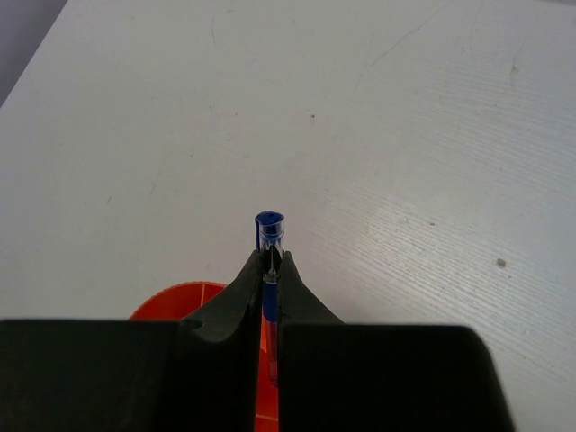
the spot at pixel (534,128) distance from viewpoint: 27.0 cm
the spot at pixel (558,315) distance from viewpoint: 23.7 cm
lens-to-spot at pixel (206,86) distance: 40.6 cm
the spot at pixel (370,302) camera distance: 28.3 cm
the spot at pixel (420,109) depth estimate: 30.8 cm
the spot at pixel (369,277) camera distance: 28.9 cm
